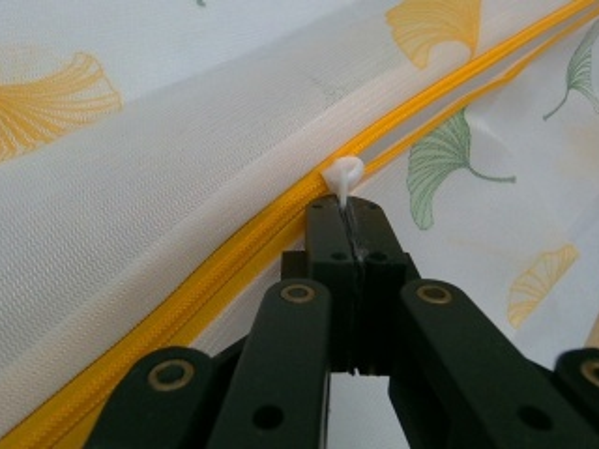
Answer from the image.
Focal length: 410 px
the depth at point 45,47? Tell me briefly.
Maybe 4.5 inches.
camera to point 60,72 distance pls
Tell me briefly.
4.5 inches.
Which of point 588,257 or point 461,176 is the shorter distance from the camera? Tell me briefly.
point 461,176
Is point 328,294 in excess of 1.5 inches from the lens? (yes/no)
yes
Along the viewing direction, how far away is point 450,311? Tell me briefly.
Estimated at 2.6 inches.
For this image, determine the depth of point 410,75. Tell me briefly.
6.3 inches, roughly.
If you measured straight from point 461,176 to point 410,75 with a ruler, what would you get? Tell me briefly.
It comes to 1.9 inches.
